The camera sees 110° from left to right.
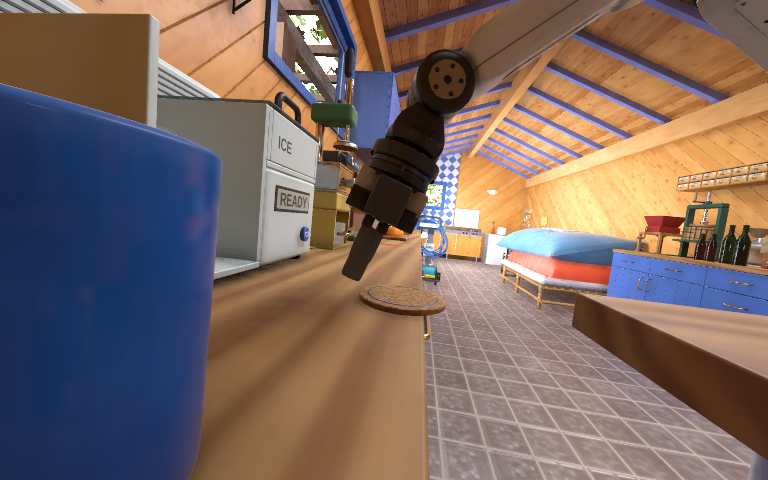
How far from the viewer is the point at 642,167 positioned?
3729 millimetres

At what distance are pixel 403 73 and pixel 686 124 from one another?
3.22m

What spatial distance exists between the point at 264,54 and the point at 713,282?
330.1 cm

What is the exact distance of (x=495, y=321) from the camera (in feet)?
9.74

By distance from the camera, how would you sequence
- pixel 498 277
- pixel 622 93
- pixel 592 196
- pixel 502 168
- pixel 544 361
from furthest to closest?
pixel 502 168 → pixel 498 277 → pixel 592 196 → pixel 622 93 → pixel 544 361

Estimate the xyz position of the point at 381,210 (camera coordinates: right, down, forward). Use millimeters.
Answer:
(-2, -25, 234)

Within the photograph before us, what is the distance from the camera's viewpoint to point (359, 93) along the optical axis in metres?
2.06

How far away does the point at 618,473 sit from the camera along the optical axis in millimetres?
1177

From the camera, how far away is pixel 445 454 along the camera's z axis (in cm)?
118.5

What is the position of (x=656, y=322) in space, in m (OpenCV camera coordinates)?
(0.135, 0.041, 0.136)

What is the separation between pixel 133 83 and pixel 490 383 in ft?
6.79

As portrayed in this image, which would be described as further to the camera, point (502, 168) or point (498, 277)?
point (502, 168)

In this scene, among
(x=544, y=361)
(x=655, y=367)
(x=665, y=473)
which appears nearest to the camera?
(x=655, y=367)

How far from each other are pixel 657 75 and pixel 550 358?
3107mm

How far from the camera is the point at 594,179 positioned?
4754 millimetres

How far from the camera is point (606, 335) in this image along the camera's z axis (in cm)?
15.8

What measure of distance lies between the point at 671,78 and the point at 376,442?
4.33m

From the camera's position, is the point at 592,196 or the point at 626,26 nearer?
the point at 626,26

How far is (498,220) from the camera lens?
25.931ft

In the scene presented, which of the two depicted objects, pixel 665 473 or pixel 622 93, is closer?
pixel 665 473

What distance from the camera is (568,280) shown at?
356.4 centimetres

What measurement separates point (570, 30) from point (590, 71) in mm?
4249

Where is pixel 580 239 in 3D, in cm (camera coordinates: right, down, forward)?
(262.5, -0.7, 367.1)
